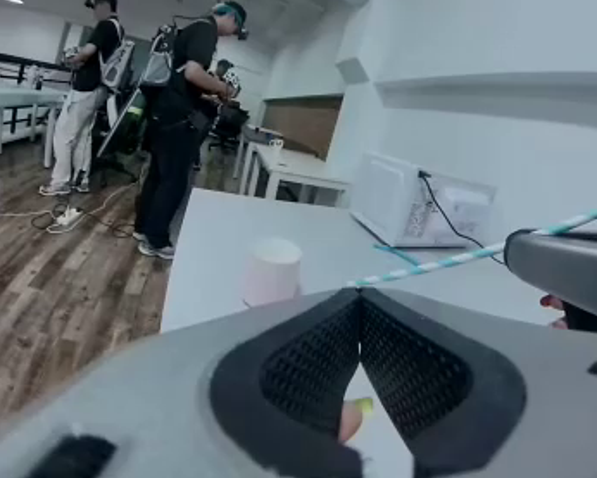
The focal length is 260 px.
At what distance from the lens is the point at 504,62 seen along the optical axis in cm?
70.1

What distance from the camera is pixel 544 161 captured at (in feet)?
2.357

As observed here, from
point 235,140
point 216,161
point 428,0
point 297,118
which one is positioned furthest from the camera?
point 235,140

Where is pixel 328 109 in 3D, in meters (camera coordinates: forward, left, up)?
(2.790, -0.319, 1.509)

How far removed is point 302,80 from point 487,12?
9.884 ft

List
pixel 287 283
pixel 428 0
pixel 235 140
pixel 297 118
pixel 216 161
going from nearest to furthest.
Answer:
pixel 287 283 → pixel 428 0 → pixel 297 118 → pixel 216 161 → pixel 235 140

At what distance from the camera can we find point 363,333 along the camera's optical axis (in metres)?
0.115

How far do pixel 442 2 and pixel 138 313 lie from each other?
2.382 meters

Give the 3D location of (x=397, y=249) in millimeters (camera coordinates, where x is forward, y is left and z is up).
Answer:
(741, -287, -39)

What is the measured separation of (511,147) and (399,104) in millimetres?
905

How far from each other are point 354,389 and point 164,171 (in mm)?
1588

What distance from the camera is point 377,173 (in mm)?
784

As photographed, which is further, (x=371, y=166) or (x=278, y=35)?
(x=278, y=35)

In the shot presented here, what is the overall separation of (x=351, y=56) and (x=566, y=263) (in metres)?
1.980

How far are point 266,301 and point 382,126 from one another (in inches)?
66.56

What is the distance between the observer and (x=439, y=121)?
3.980ft

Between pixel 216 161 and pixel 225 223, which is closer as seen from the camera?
pixel 225 223

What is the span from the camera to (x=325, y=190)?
7.064ft

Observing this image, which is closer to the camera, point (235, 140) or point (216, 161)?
point (216, 161)

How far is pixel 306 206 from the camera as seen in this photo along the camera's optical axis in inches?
36.95

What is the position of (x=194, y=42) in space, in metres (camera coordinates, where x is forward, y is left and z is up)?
(1.160, 0.636, 1.024)

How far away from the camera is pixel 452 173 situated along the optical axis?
1153mm

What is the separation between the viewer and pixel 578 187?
60.7 centimetres
